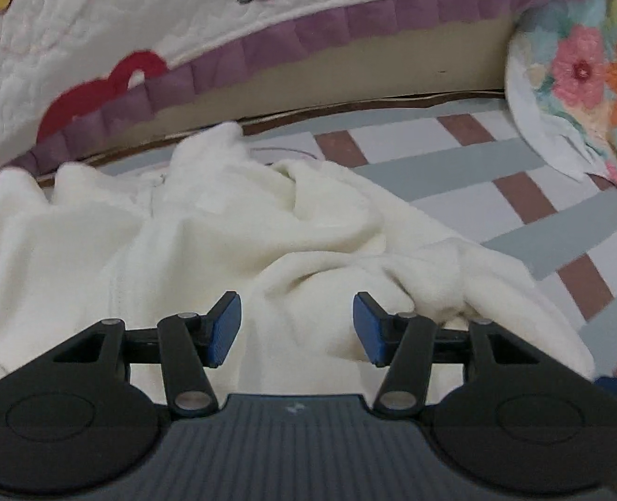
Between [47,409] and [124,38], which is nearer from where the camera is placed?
[47,409]

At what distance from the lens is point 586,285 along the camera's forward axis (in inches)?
11.38

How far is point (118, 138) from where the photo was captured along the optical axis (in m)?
0.36

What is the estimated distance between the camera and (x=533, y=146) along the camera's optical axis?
0.41 m

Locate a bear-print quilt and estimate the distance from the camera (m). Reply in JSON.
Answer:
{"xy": [102, 23], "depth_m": 0.250}

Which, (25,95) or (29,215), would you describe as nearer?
(29,215)

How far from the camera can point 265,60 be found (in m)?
0.34

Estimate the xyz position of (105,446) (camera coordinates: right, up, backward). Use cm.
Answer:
(-3.5, -3.5, -4.7)

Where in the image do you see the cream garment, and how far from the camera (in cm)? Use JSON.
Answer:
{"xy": [206, 247], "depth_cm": 24.6}

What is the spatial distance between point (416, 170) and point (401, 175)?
0.075 feet

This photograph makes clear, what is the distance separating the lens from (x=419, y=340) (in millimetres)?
87

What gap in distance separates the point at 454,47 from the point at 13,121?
578 mm

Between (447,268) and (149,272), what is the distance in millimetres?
195

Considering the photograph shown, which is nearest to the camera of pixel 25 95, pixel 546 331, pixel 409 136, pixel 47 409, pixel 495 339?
pixel 47 409

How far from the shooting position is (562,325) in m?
0.20

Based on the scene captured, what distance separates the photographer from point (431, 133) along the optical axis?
0.41m

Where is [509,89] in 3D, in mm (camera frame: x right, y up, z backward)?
(304, 231, -422)

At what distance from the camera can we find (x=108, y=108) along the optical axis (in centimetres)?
32.8

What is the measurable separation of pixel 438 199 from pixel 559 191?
0.631 ft
